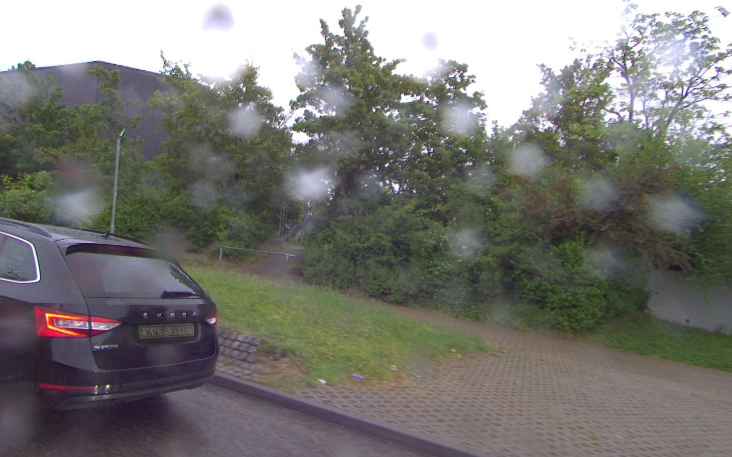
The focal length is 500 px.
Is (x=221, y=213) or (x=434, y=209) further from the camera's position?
(x=221, y=213)

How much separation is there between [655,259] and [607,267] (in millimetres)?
1543

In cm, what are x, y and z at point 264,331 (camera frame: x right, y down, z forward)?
(-134, 132, 647)

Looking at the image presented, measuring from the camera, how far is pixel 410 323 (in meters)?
10.2

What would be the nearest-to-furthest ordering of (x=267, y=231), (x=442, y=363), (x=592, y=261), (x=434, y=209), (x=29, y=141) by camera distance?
1. (x=442, y=363)
2. (x=592, y=261)
3. (x=434, y=209)
4. (x=267, y=231)
5. (x=29, y=141)

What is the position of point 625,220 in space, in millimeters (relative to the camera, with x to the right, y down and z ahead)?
(7310, -186, 14695)

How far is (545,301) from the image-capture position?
15048mm

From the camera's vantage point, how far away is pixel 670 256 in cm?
1727

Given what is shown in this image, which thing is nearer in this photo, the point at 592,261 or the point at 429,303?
the point at 592,261

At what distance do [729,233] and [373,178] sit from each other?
12147 millimetres

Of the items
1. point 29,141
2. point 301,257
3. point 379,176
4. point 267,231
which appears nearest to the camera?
point 301,257

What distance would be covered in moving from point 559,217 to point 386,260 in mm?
5502

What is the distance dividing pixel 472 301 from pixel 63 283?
14.2 meters

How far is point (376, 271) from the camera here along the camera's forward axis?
1655 centimetres

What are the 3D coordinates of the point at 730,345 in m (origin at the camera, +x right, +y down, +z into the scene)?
(10.80, 3.38, 15.44)

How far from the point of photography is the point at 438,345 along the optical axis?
8.68 meters

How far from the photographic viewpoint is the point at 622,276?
634 inches

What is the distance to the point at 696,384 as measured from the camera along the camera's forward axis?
32.6 ft

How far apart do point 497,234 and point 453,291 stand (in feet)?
10.5

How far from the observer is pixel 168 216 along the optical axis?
20031 mm

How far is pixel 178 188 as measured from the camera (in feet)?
76.7

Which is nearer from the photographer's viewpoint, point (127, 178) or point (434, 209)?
point (434, 209)

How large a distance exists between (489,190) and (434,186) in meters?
2.20
